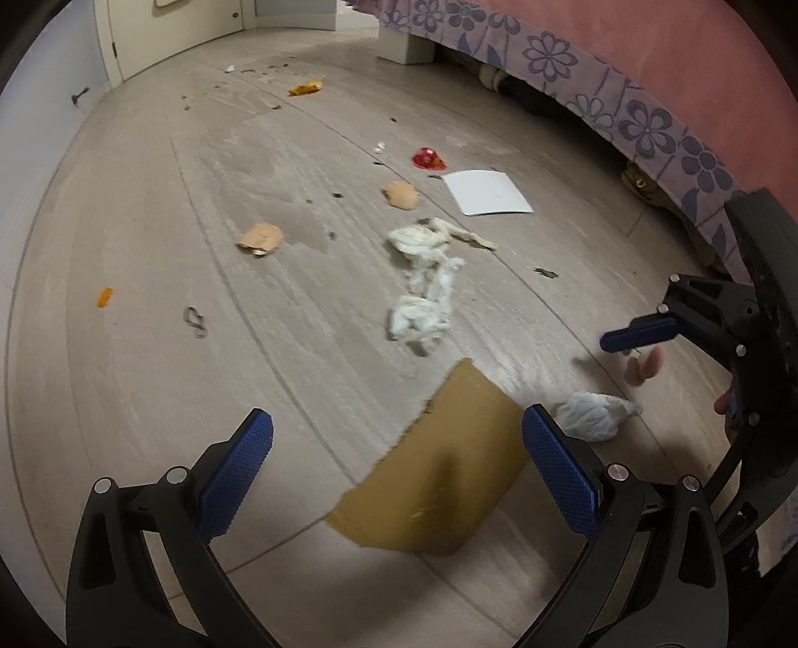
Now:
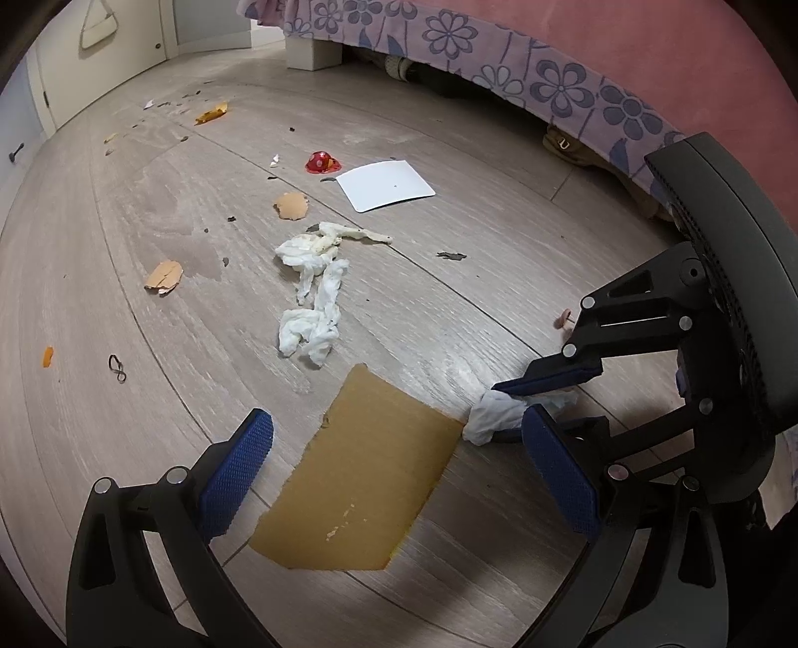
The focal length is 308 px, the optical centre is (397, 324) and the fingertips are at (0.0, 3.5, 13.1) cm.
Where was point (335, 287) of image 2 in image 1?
[450, 282]
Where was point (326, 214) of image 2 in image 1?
[435, 210]
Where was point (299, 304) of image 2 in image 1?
[410, 292]
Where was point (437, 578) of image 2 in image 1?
[497, 567]
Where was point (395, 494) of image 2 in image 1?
[480, 483]
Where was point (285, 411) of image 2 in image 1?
[385, 392]
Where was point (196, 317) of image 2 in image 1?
[297, 285]
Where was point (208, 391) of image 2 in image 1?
[305, 360]
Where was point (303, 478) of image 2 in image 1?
[397, 459]
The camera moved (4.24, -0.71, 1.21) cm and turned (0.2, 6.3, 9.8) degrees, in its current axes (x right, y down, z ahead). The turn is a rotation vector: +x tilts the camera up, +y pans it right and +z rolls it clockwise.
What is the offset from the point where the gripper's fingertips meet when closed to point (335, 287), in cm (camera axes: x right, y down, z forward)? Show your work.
In image 1: (450, 282)
Lens distortion: small
Without the rotation = (450, 282) rotated by (-0.2, -6.3, -9.8) degrees = (408, 278)
Disparity in x = 408 - 335 = 73 px
Pixels from centre = 408 - 397 = 11 px
Depth = (focal length × move right - pixels from centre × move ahead) / disparity = (308 × 4.24 - 11 × 1.21) / 73 = (1305.92 - 13.31) / 73 = 1292.61 / 73 = 17.7 cm
Right of the camera = (x - centre x) × depth / focal length = (335 - 397) × 17.7 / 308 = -3.6 cm
Down from the camera = (y - centre y) × depth / focal length = (287 - 324) × 17.7 / 308 = -2.1 cm
Offset = (right, down, depth) - fingertips = (-3.6, -2.1, 17.7) - (0.0, 3.5, 13.1) = (-3.6, -5.6, 4.6) cm
Between the fingers? no
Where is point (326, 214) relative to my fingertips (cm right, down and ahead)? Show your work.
In image 1: (435, 210)
Lens distortion: too large to triangulate
Depth ≈ 22.2 cm
Right of the camera ≈ -5.4 cm
Down from the camera ≈ -8.5 cm
Offset = (right, down, depth) - fingertips = (-5.4, -8.5, 22.2) - (0.0, 3.5, 13.1) = (-5.4, -12.0, 9.1) cm
Between the fingers? no
